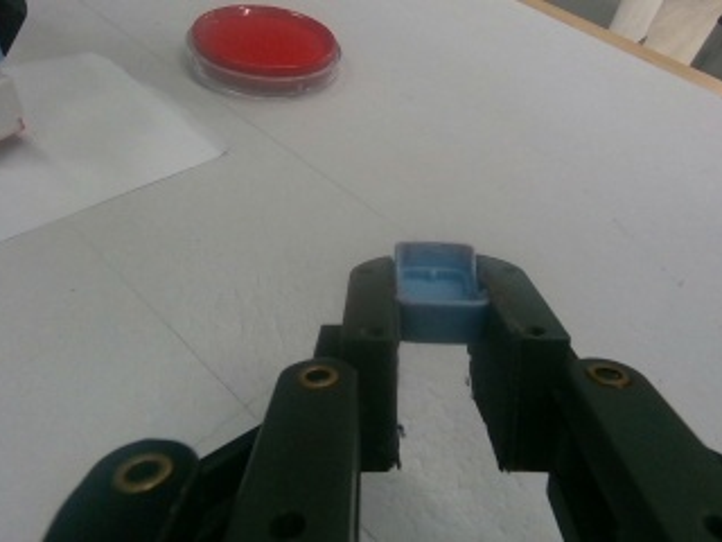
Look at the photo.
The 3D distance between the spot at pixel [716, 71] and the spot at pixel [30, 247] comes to 171 cm.
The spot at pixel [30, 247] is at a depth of 17 cm.
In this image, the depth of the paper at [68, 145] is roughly 20 cm.
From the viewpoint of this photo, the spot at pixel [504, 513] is 13 cm away.
